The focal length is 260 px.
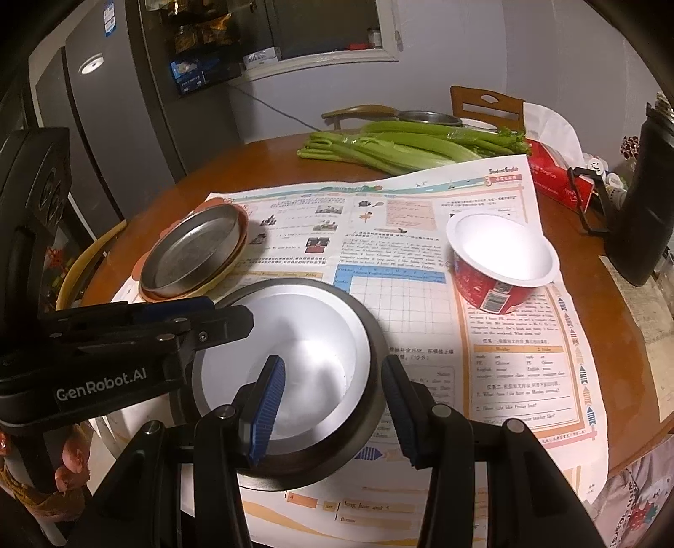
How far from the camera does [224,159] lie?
0.62 metres

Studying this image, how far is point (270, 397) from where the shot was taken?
91 mm

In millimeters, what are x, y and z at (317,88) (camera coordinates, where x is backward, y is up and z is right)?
(-1041, 1081, -89)

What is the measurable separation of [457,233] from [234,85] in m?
1.51

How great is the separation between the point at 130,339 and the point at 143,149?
42.43 inches

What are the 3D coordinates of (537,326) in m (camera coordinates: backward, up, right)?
(-0.177, -0.028, 0.181)

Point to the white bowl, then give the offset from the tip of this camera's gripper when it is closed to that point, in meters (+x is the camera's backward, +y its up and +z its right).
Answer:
[303, 337], offset (-0.053, 0.005, -0.023)

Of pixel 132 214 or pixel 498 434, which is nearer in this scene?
pixel 498 434

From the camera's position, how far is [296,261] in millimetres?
268

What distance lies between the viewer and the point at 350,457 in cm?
10.9

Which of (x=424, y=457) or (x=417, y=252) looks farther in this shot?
(x=417, y=252)

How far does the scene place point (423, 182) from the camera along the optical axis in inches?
13.09

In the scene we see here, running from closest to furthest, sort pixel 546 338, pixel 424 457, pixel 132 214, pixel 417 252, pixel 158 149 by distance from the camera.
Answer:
pixel 424 457, pixel 546 338, pixel 417 252, pixel 158 149, pixel 132 214

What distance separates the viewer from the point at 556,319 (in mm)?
177

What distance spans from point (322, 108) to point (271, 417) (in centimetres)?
148.0

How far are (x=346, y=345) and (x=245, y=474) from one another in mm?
97

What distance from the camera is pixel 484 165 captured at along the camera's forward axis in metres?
0.27

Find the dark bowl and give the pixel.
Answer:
(375, 358)

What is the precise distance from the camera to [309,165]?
467 mm
